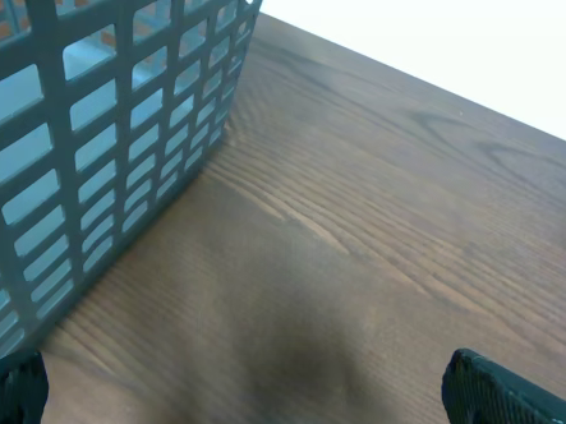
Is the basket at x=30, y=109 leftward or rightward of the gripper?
I'm going with left.
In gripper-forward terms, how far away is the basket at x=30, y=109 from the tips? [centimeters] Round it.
About 6 centimeters, forward only.
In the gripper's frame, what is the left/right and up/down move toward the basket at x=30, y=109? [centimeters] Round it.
The gripper should go 7 centimeters to the left and 5 centimeters up.
